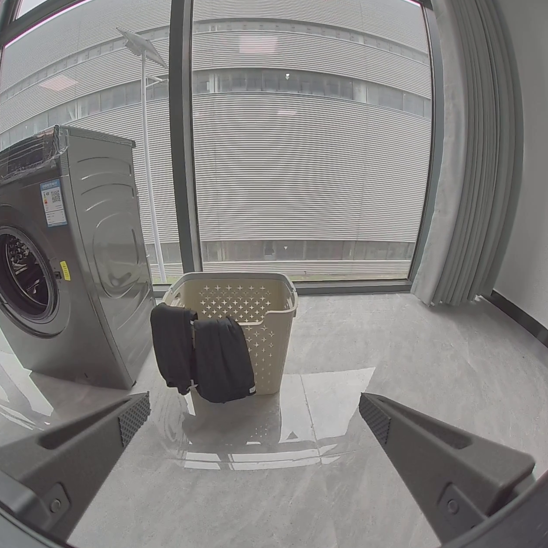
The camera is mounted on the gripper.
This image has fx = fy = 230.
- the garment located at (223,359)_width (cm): 14.3
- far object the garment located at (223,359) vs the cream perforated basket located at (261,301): cream perforated basket
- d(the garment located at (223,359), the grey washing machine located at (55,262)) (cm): 53.0
